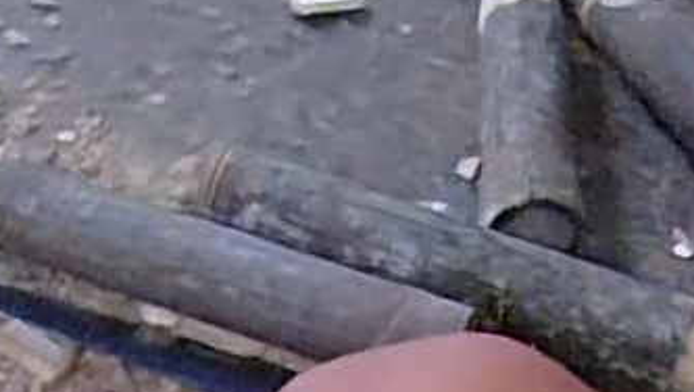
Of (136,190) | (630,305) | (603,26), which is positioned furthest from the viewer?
(603,26)

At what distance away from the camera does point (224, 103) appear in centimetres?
96.7

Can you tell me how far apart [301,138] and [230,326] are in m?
0.218

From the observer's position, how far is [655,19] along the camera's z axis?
3.375 ft

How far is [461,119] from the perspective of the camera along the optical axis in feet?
3.164

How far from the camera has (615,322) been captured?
2.537 ft

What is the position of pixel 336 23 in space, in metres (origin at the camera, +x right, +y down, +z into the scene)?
(-0.009, -0.149, 1.063)

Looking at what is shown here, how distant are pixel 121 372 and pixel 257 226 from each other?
0.131 metres

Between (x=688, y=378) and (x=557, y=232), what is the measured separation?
5.02 inches

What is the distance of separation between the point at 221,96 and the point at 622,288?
35.5 centimetres

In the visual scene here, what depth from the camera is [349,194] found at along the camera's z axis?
33.14 inches

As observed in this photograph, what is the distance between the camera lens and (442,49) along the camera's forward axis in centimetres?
102.8

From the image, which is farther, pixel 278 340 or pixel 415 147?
pixel 415 147

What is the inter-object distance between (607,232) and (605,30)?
0.683 ft

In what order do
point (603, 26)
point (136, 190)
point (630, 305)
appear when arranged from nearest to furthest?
point (630, 305)
point (136, 190)
point (603, 26)

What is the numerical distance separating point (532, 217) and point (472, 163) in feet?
0.396

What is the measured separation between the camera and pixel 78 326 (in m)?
0.815

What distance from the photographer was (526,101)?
928mm

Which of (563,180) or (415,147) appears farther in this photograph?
(415,147)

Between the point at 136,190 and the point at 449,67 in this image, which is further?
the point at 449,67

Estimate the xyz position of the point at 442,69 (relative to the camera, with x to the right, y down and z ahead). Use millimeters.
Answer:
(79, -104, 1018)

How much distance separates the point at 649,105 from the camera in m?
0.987

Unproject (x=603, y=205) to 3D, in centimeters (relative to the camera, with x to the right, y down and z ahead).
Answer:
(18.9, 0.7, 90.6)
